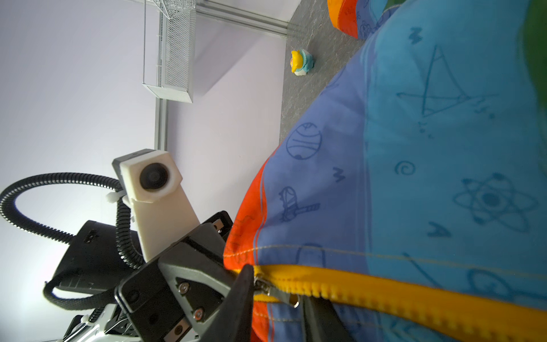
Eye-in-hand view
<question>Is the zipper slider less than 27 mm from where the fingers end?</question>
<answer>Yes</answer>
